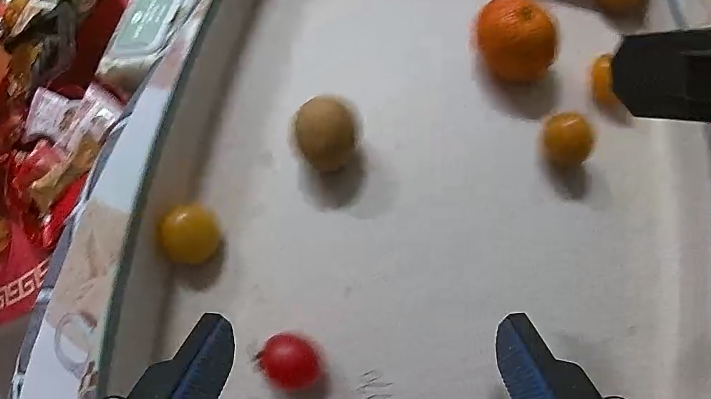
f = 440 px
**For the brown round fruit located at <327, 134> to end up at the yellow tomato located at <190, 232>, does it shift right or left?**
left

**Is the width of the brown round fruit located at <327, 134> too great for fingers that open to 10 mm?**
Yes.

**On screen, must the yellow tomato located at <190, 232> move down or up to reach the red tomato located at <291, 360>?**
down

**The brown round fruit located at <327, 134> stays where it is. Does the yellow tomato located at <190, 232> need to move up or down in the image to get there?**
up

